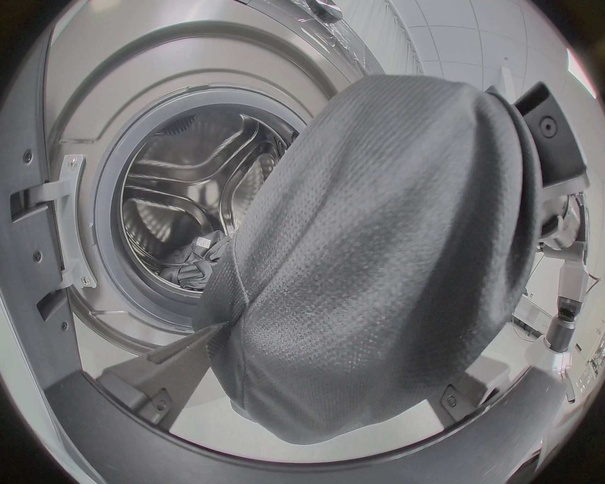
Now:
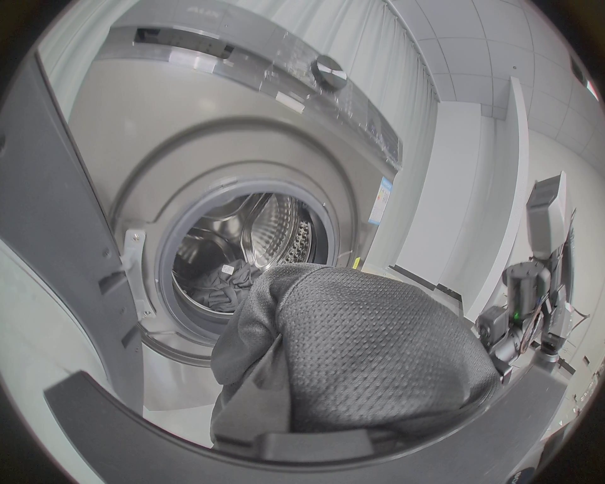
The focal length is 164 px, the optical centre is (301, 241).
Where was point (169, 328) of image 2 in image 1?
[117, 306]
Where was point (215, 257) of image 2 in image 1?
[191, 233]
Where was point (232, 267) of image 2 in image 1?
[208, 240]
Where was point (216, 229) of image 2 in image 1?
[194, 199]
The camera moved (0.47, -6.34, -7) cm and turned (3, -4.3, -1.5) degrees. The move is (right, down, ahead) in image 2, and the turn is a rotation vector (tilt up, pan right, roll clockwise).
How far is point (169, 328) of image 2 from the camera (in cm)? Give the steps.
In image 1: (117, 306)
Lens distortion: too large to triangulate
Estimated depth ≈ 19.7 cm
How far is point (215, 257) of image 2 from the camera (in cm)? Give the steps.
In image 1: (191, 233)
Lens distortion: too large to triangulate
Estimated depth ≈ 47.0 cm
